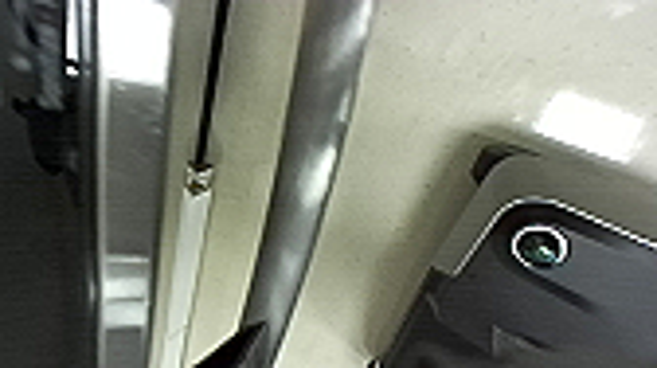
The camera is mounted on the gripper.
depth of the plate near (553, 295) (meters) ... 0.42
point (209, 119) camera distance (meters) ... 0.87
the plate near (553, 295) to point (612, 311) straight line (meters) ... 0.06
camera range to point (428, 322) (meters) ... 0.56
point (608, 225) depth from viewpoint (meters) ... 0.38
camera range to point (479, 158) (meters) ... 0.59
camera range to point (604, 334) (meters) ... 0.40
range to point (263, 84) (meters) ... 0.81
